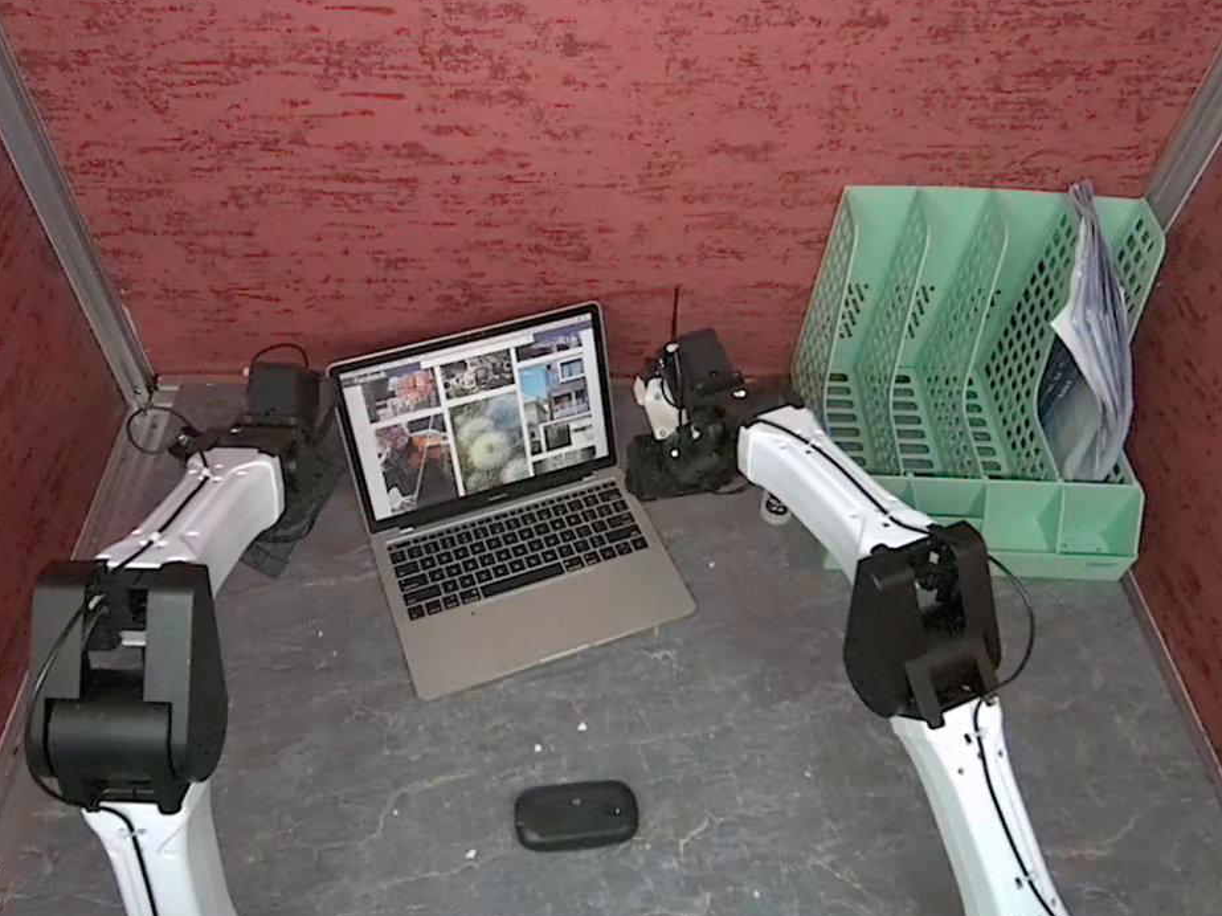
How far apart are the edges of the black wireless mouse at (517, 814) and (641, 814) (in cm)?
11.3
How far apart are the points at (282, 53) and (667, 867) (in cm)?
84.5
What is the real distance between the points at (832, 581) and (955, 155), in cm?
47.4
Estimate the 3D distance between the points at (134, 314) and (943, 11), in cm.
96.4
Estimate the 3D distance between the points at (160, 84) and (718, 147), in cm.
57.1
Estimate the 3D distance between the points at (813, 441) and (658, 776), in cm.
36.2
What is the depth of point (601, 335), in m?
1.059
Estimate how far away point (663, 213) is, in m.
1.073
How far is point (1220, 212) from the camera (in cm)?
97.6
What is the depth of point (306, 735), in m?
0.930
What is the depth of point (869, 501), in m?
0.706
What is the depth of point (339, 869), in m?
0.853
